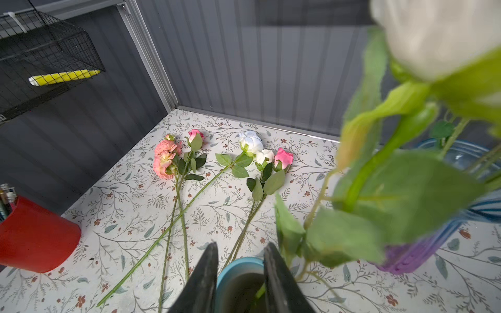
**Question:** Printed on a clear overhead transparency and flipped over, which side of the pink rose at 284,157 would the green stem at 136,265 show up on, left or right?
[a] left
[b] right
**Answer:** b

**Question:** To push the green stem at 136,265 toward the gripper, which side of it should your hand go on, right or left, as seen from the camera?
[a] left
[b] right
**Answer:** a

